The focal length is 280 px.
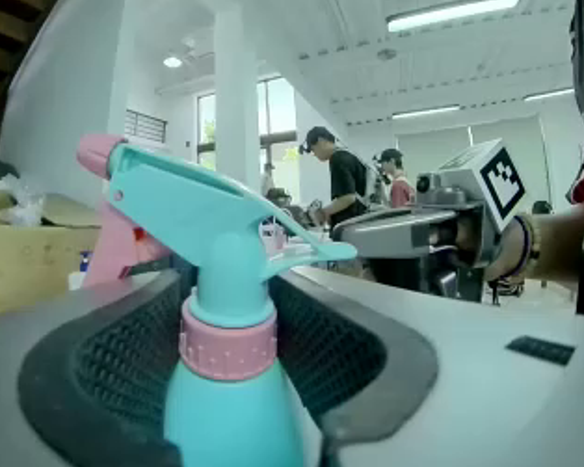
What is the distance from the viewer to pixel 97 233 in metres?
0.77

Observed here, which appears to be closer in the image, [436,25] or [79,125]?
[79,125]

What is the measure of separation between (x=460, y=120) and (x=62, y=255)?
631.7 centimetres

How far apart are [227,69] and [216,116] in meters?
0.35

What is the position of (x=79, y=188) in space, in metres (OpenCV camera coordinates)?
(-0.959, -0.146, 1.047)

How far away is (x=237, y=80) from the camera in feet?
5.49

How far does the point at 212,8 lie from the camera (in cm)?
159.0

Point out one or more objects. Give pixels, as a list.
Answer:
- pink collar (227, 343)

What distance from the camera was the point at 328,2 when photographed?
201.4cm

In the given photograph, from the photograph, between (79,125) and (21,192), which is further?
(79,125)

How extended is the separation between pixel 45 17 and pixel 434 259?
222.3 centimetres

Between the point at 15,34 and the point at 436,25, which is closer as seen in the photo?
the point at 15,34

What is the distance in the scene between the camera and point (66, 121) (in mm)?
1075

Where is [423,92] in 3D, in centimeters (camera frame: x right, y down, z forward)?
(240.5, -226.0, 446.3)

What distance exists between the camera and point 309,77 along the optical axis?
137.99 inches

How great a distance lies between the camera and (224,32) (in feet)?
5.45

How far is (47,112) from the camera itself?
115.4 centimetres

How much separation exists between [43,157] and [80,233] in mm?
999
